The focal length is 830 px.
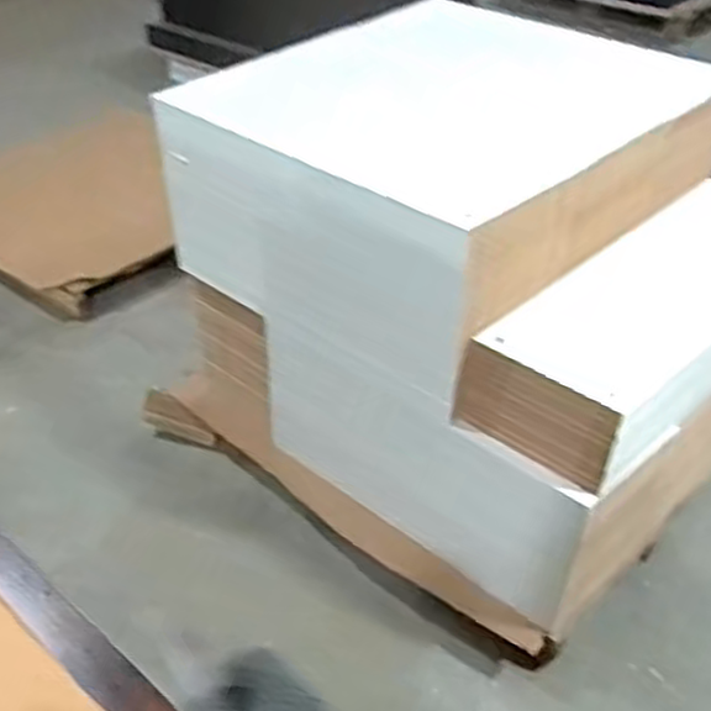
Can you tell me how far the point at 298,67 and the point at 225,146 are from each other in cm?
22.5

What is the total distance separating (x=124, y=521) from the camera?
2169 millimetres

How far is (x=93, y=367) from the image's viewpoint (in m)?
2.356

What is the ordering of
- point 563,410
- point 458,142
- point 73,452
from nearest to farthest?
point 563,410
point 458,142
point 73,452

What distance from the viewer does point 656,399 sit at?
1.440 meters

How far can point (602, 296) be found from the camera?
5.194ft

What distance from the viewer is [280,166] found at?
1729 mm

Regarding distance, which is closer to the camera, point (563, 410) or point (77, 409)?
point (563, 410)

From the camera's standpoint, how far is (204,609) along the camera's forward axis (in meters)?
2.046

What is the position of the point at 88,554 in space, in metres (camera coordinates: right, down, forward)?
(-0.717, 0.530, 2.140)

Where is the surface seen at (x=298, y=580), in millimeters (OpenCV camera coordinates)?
(-143, 559, 2005)

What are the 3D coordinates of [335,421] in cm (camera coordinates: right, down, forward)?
(-4.8, 15.3, 188.6)

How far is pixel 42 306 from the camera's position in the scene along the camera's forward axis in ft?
8.116

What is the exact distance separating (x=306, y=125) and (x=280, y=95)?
3.33 inches

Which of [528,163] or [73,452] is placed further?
[73,452]

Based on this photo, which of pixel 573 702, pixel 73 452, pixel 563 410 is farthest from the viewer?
pixel 73 452

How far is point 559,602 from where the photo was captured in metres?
1.547

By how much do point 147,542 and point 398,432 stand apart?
0.780m

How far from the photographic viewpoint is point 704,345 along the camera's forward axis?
1508mm

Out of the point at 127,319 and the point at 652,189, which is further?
the point at 127,319

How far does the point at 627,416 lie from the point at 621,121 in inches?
26.08

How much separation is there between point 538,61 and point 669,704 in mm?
1326

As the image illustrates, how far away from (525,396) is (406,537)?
558 millimetres
